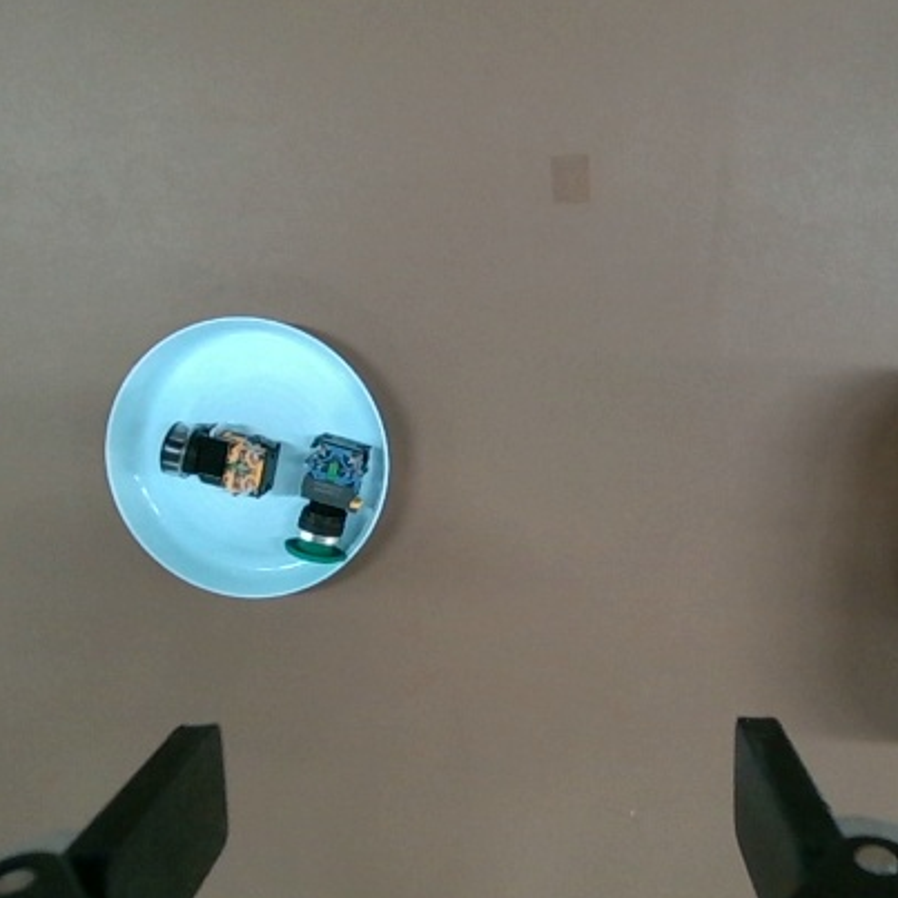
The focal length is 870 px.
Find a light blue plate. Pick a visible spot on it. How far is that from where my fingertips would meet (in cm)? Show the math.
Where the fingertips would meet: pixel (485, 737), depth ≈ 16.4 cm
Light blue plate: pixel (261, 377), depth ≈ 56.7 cm
Ahead = object depth - fingertip depth = 56.7 - 16.4 = 40.3 cm
Right of the fingertips ≈ -17.2 cm
Down from the fingertips ≈ -8.4 cm
Straight-line distance = sqrt(ahead^2 + right^2 + down^2) = sqrt(40.3^2 + (-17.2)^2 + (-8.4)^2) = 44.6 cm
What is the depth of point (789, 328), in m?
0.55
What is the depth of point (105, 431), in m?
0.58
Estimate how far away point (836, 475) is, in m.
0.56
